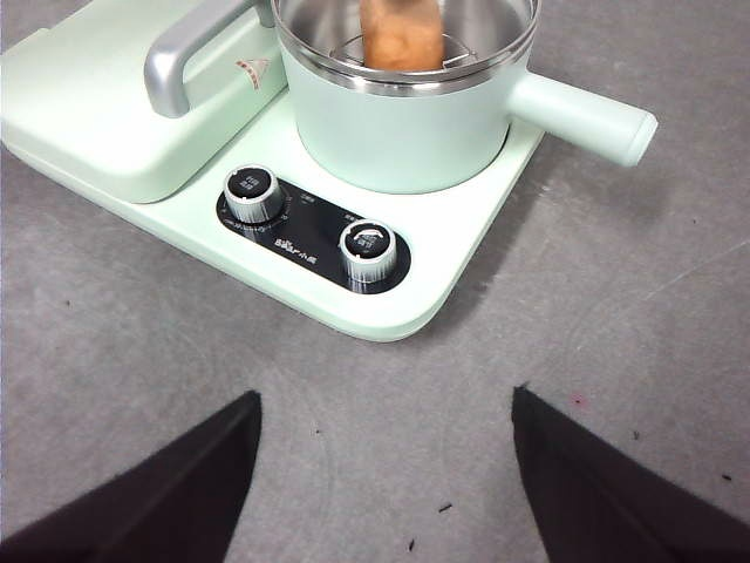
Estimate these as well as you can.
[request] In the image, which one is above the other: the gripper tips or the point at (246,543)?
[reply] The gripper tips.
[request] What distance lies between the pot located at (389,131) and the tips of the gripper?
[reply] 214 millimetres.
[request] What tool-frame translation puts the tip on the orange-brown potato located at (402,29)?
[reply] Right by 10 millimetres, up by 96 millimetres, forward by 240 millimetres.
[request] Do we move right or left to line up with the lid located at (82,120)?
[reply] Left.
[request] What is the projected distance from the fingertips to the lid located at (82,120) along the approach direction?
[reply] 248 millimetres.
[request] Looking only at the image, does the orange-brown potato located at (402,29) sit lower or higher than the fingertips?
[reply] Higher.
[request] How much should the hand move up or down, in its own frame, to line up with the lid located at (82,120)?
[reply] Up by 45 millimetres.
